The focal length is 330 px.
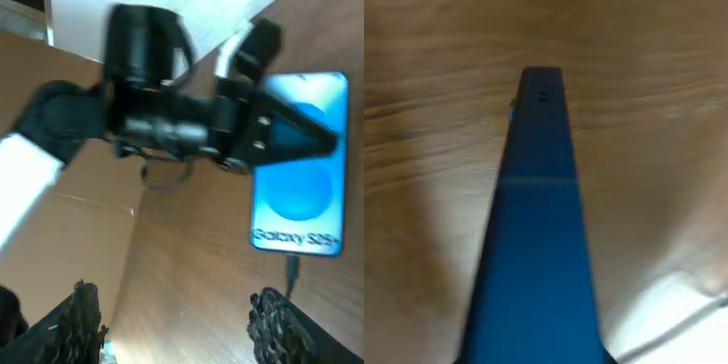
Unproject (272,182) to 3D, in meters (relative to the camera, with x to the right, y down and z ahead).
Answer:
(0.080, 0.000, 0.292)

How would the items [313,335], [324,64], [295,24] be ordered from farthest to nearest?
[295,24] → [324,64] → [313,335]

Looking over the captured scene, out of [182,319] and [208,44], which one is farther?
[208,44]

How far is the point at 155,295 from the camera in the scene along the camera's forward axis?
711 mm

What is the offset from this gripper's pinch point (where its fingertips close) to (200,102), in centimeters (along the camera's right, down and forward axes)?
(1.6, -10.2, 18.5)

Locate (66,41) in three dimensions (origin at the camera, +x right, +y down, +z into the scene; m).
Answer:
(-0.310, -0.377, 0.871)

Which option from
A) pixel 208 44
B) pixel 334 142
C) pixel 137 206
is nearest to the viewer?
pixel 334 142

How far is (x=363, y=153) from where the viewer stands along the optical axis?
303 millimetres

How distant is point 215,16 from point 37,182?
49.1 centimetres

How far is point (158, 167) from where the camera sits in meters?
0.93

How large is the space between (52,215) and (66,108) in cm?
75.5

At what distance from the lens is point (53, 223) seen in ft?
3.15

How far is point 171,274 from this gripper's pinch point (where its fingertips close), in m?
0.58

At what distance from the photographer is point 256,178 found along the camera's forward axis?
301 millimetres

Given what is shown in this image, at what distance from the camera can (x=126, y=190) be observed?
1014mm

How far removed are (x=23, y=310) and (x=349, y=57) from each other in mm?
1003

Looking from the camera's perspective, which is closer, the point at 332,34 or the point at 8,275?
the point at 332,34

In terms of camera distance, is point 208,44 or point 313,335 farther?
point 208,44

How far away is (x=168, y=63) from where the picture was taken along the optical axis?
29.9 cm

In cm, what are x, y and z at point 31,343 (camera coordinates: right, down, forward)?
(-2.9, 3.1, 6.2)

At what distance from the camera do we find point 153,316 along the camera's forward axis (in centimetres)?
68.4

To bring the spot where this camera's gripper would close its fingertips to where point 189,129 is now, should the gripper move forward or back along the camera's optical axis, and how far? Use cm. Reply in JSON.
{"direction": "forward", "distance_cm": 18.3}

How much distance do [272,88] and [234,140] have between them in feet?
0.25

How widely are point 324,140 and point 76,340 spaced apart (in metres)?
0.25

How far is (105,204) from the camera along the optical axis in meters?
1.00

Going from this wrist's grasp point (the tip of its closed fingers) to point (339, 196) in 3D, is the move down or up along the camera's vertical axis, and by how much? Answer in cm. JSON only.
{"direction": "up", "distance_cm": 2.2}

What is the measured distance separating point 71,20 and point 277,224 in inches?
28.28
